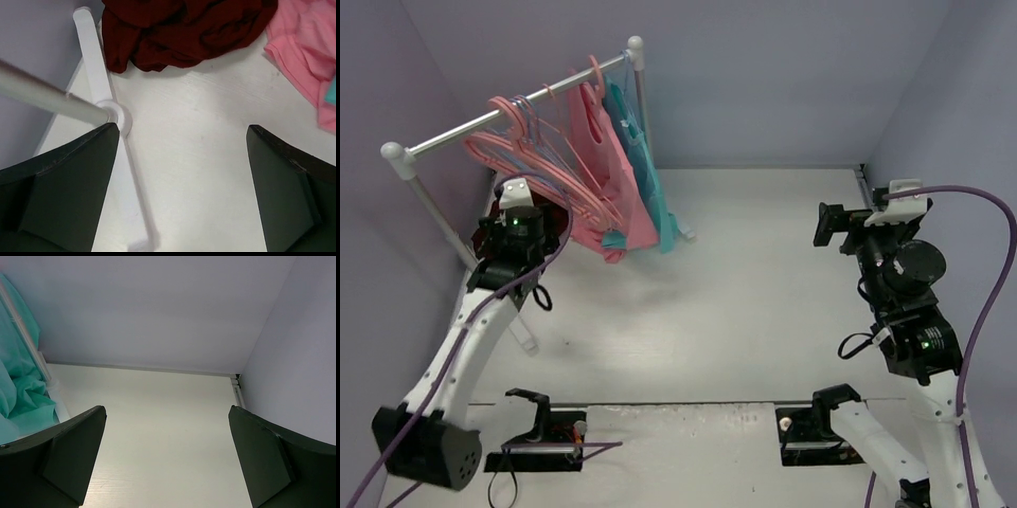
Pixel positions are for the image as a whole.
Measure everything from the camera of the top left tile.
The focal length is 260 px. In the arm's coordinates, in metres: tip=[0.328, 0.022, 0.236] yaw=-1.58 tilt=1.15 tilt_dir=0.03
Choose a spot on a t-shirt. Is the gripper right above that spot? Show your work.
T-shirt: at (186, 1)
Going straight down, the gripper lands at: (200, 152)
Offset right in the image ≈ -0.012 m
Offset up in the image ≈ 0.174 m
Image right, in the arm's axes = (cos(yaw), sin(yaw)) = (cos(-1.58), sin(-1.58)) = (-0.009, -1.000)
Image up, in the arm's axes = (-sin(yaw), cos(yaw)) = (1.000, -0.009)
Move = offset right × image right + offset up × image up = -0.012 × (-0.009, -1.000) + 0.174 × (1.000, -0.009) = (0.174, 0.010) m
Goal = tip + move = (0.328, 0.022) + (0.174, 0.010) = (0.502, 0.032) m
Length of the move = √(0.174² + 0.010²) = 0.174 m
Lined up (within 0.02 m)? 0.174 ≥ 0.02, so no
